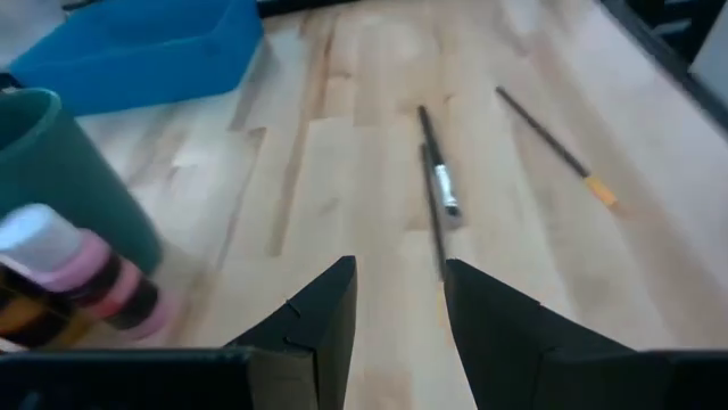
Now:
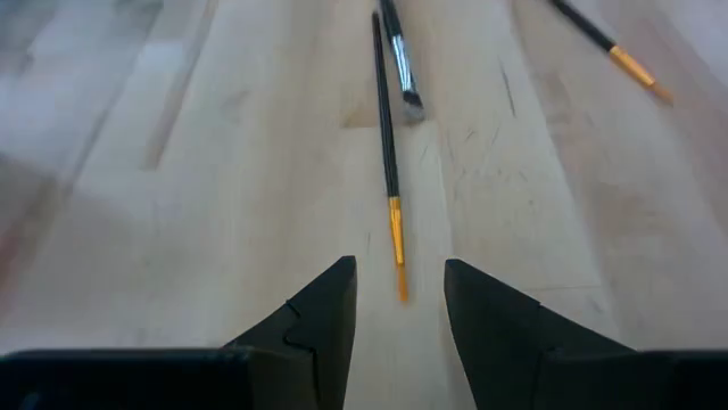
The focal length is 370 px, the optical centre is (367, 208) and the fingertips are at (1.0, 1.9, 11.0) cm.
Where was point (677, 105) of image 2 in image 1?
[632, 218]
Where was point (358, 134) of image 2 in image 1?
[415, 235]
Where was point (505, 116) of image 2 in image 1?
[515, 225]
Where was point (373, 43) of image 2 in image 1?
[422, 168]
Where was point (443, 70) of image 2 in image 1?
[472, 189]
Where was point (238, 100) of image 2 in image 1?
[330, 208]
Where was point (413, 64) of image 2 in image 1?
[452, 183]
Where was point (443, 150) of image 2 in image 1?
[474, 249]
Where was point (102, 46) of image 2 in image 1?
[226, 164]
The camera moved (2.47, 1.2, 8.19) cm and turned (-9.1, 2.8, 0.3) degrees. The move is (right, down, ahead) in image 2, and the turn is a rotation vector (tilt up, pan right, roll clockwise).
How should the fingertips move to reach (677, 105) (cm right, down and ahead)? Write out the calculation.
Same point in image 1: (632, 218)
Lens distortion: small
Corrected for the turn = (632, 218) rotated by (9.1, -2.8, -0.3) degrees = (608, 158)
Shift in x = 608 − 677 = -69 px
Pixels from centre = 608 − 367 = 241 px
Depth = (focal length × move right − pixels from centre × move ahead) ÷ shift = (370 × 2.47 − 241 × 8.19) ÷ (-69) = (913.9 − 1973.79) ÷ (-69) = -1059.89 ÷ (-69) = 15.4 cm
Right of the camera ≈ 13.1 cm
Down from the camera ≈ -4.4 cm
From the fingertips = (right, down, depth) − fingertips = (13.1, -4.4, 15.4) − (1.0, 1.9, 11.0) = (12.1, -6.3, 4.4) cm
Between the fingers? no
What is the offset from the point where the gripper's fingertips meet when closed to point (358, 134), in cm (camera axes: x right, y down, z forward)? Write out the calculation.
Same point in image 1: (415, 235)
Lens distortion: small
Corrected for the turn = (415, 235) rotated by (9.1, -2.8, -0.3) degrees = (397, 176)
Shift in y = 176 − 134 = 42 px
Pixels from centre = 176 − 208 = -32 px
Depth = (focal length × move down − pixels from centre × move ahead) ÷ shift = (370 × 1.2 − (-32) × 8.19) ÷ 42 = (444 − (-262.08)) ÷ 42 = 706.08 ÷ 42 = 16.8 cm
Right of the camera = (x − centre x) × depth ÷ focal length = (358 − 367) × 16.8 ÷ 370 = -0.4 cm
Down from the camera = (y − centre y) × depth ÷ focal length = (134 − 208) × 16.8 ÷ 370 = -3.4 cm
From the fingertips = (right, down, depth) − fingertips = (-0.4, -3.4, 16.8) − (1.0, 1.9, 11.0) = (-1.4, -5.3, 5.8) cm
Between the fingers? no
